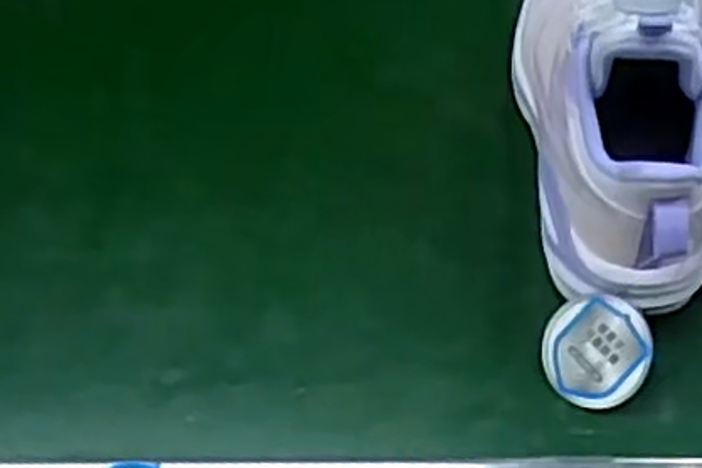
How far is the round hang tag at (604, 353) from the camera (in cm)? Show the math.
Edges: (596, 295), (596, 412)
Physical size ~ 5.1 cm
Apparent size = 412 - 295 = 117 px
Focal length ~ 1050 px
Depth = focal length * physical size / apparent size = 1050 * 5.1 / 117 = 45.8 cm
